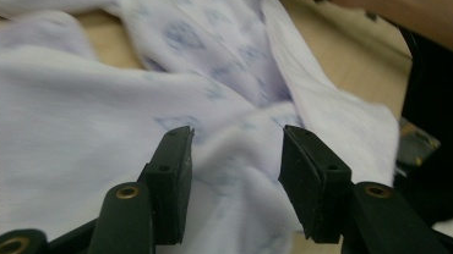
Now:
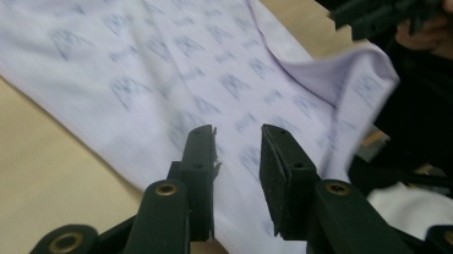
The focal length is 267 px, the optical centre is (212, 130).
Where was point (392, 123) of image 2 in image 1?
[441, 133]
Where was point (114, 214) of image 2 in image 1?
out of view
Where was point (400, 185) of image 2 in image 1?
out of view
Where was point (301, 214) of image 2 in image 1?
on the gripper
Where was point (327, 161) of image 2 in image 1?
hidden
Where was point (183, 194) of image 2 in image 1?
on the gripper
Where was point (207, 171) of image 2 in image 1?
on the gripper
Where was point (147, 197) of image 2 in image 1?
on the gripper
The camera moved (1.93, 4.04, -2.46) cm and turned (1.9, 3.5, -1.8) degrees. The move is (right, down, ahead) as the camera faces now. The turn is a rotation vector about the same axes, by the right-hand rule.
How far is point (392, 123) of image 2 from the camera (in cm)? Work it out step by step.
Match in image 1: (441, 133)
Lens distortion: small
With the camera's turn undone = (441, 133) rotated by (-1.9, -3.5, 1.8) degrees = (414, 148)
Parallax in y = 148 − 123 = 25 px
Pixels from centre = 148 − 130 = 18 px
Depth = (focal length × move down − pixels from centre × move ahead) / parallax = (267 × 4.04 − 18 × (-2.46)) / 25 = (1078.68 − (-44.28)) / 25 = 1122.96 / 25 = 44.9 cm
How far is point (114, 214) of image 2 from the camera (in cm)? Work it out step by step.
Match in image 1: out of view, so can't triangulate
Depth ≈ 14.6 cm
